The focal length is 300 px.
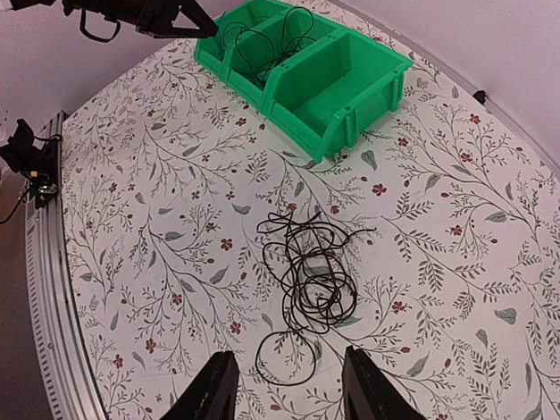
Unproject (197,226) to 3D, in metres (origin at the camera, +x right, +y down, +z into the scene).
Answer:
(-0.110, 0.022, 0.399)

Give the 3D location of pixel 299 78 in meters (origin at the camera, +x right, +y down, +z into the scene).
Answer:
(0.027, -0.183, 0.397)

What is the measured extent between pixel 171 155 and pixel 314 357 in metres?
0.367

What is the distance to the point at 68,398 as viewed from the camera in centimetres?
32.8

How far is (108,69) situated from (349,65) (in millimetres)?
630

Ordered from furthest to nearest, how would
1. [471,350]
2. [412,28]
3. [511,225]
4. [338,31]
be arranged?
[412,28], [338,31], [511,225], [471,350]

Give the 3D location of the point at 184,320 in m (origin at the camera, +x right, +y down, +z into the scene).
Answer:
(-0.118, 0.136, 0.347)

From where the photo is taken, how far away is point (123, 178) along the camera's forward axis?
1.564ft

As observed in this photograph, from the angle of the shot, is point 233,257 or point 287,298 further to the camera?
point 233,257

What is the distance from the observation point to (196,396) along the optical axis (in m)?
0.066

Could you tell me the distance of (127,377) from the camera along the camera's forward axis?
1.081ft

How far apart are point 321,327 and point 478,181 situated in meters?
0.265

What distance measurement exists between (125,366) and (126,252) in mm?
166

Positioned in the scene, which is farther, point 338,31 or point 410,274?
point 338,31

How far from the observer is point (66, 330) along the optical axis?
14.93 inches

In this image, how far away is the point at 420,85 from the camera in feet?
1.354

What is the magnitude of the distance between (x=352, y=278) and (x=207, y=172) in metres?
0.251

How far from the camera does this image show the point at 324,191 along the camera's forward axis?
1.234ft

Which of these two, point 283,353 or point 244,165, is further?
point 244,165

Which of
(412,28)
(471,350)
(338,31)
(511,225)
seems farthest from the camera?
(412,28)

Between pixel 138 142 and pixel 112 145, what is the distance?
0.076 meters

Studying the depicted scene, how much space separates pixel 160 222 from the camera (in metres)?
0.416

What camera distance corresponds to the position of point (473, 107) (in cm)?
37.5
